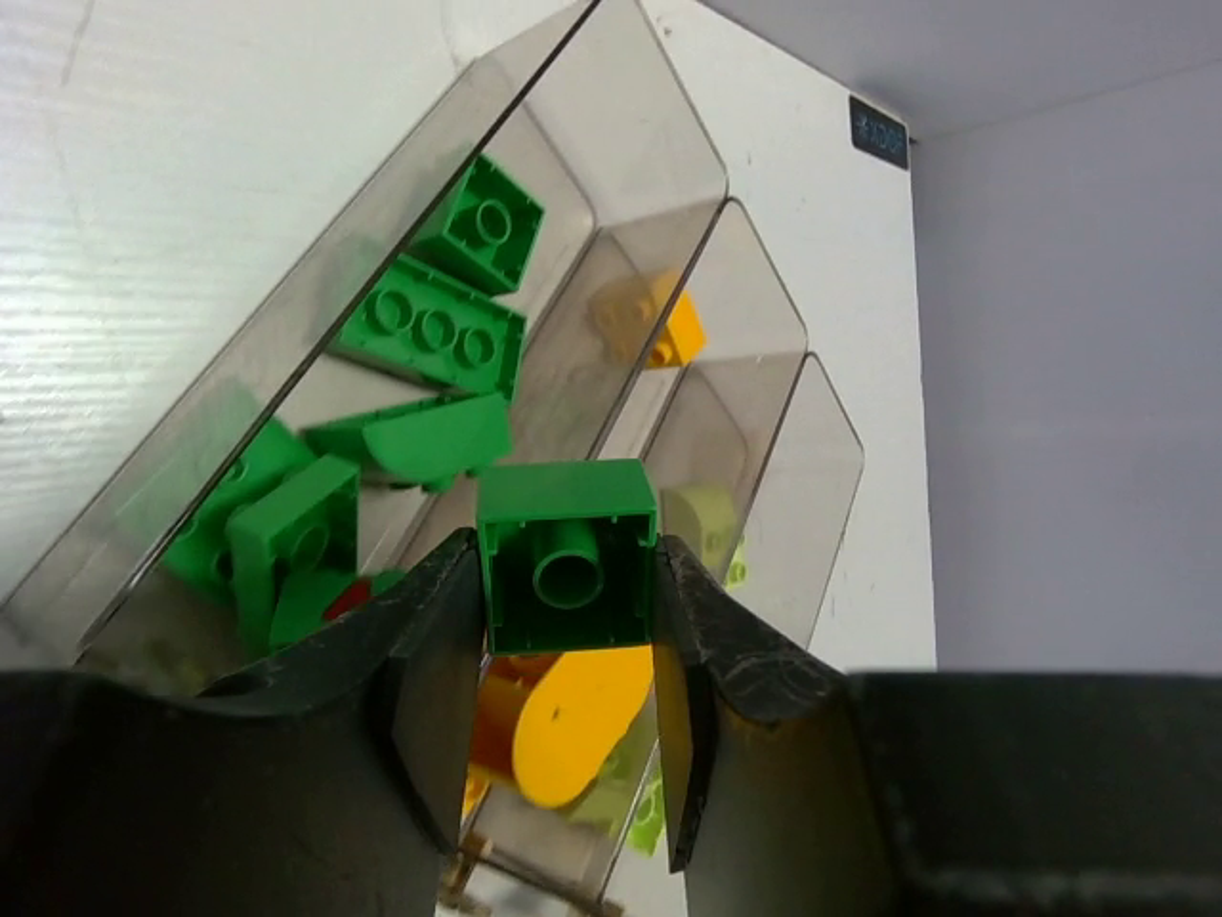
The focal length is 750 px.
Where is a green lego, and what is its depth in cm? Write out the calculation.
Pixel: (566, 530)
Endpoints: (563, 462), (575, 649)
Size in the image = √((575 - 563)² + (649 - 462)²) = 187 px
Actual size ≈ 3.6 cm
Distance from the camera = focal length · actual size / size in the image = 750 · 3.6 / 187 = 14.4 cm
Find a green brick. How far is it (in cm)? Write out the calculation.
Pixel: (422, 325)
Endpoints: (419, 378), (453, 279)
Size in the image = √((453 - 419)² + (378 - 279)²) = 105 px
Actual size ≈ 3.2 cm
Distance from the camera = focal length · actual size / size in the image = 750 · 3.2 / 105 = 22.9 cm
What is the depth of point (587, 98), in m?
0.26
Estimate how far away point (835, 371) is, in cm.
47.2
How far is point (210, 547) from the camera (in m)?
0.17
